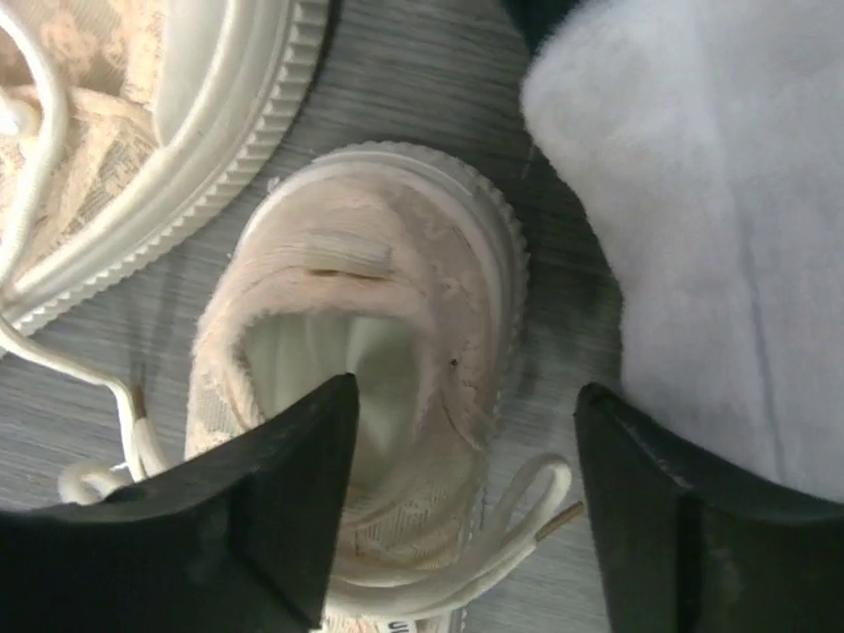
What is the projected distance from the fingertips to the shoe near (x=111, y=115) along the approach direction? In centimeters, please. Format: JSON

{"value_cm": 6.7}

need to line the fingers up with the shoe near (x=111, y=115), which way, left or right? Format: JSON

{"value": "left"}

